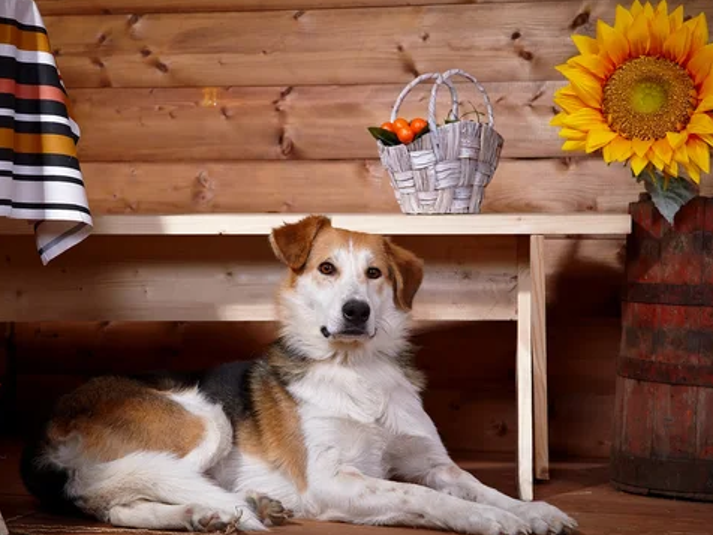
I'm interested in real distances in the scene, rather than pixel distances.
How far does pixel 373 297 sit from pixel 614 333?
1.35m

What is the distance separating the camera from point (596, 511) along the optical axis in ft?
9.67

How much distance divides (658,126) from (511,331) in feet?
3.74

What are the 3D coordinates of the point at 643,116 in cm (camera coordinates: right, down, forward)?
(84, -44, 312)

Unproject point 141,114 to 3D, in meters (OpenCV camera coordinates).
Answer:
(-0.85, -0.60, 4.20)

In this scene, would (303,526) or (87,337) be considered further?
(87,337)

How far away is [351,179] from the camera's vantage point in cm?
403

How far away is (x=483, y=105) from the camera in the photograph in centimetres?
392

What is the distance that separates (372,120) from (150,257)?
1055mm

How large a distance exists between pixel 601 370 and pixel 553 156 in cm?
80

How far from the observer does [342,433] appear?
2851 mm

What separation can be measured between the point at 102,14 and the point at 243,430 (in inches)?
81.1

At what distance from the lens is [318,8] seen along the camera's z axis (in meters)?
4.07

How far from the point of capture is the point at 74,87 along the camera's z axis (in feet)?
14.0

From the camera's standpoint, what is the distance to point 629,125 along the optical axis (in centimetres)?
313

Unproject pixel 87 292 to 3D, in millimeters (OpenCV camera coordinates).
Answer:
(-878, 83, 3458)

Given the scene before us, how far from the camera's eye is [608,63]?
3.14 meters

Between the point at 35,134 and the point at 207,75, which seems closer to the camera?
the point at 35,134

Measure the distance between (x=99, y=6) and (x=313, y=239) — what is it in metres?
1.84

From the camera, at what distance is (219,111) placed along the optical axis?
4.14m

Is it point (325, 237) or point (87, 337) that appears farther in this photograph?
point (87, 337)
